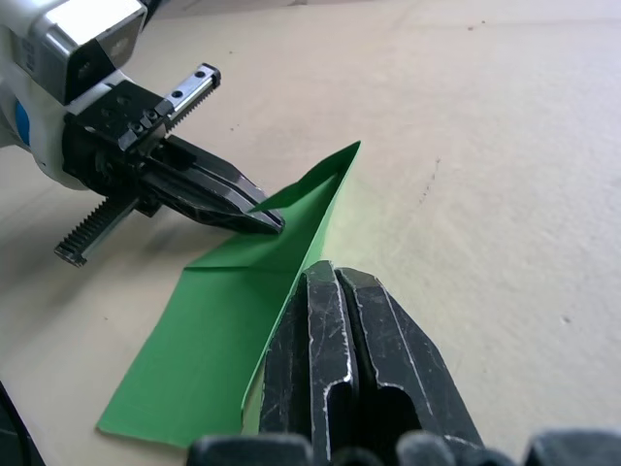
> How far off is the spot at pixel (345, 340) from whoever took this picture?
6.5 cm
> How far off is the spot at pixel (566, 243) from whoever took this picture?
13.4 cm
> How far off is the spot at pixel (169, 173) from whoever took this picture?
18.5 cm
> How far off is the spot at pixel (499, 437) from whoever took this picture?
10.5 cm
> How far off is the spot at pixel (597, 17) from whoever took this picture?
21.4 cm
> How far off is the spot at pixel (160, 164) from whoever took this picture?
18.5 cm
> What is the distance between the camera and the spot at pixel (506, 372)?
11.4 cm
